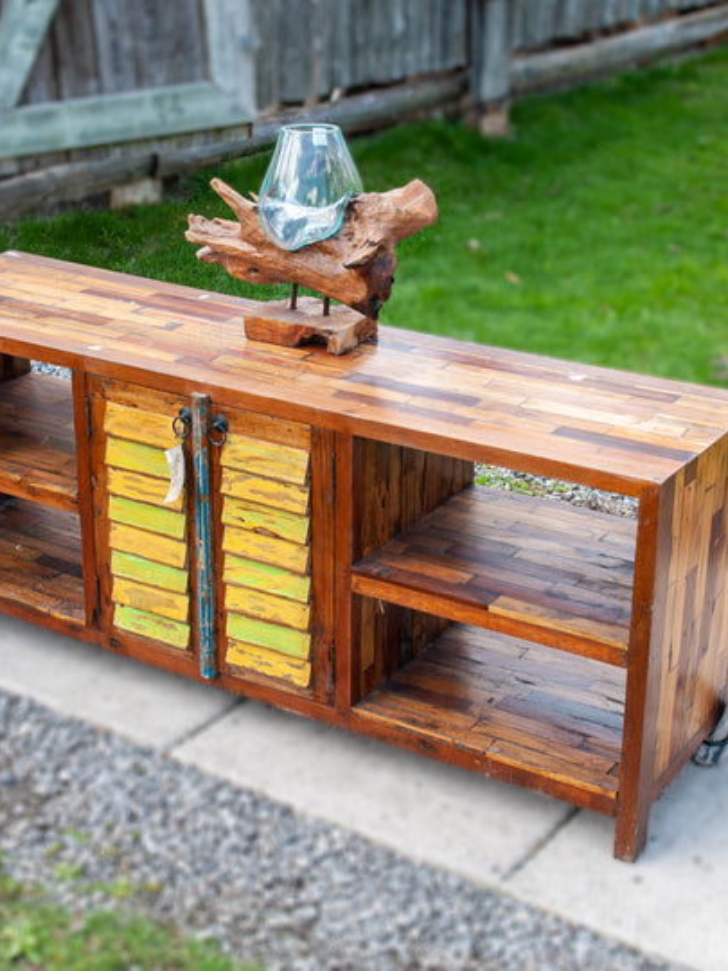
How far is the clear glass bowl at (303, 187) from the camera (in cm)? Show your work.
Opposite edges: (297, 123), (297, 250)
Actual span: about 31.4 cm
Apparent span = 250 - 123 = 127 px
Focal length: about 1420 px
Distance = focal length * actual span / apparent span = 1420 * 31.4 / 127 = 351.1 cm
